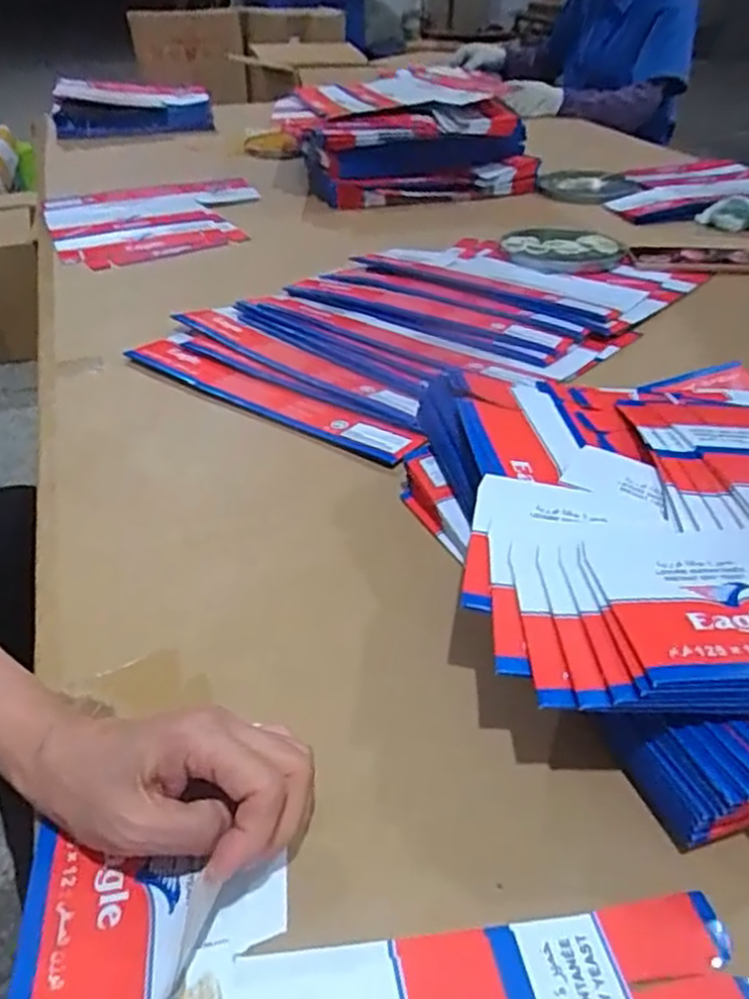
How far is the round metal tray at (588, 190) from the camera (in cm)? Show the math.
Endpoints: (536, 188), (642, 188)
Real size ≈ 18.4 cm
Apparent size = 642 − 536 = 106 px
Focal length ≈ 720 px
Depth = focal length × real size ÷ apparent size = 720 × 18.4 ÷ 106 = 125.0 cm
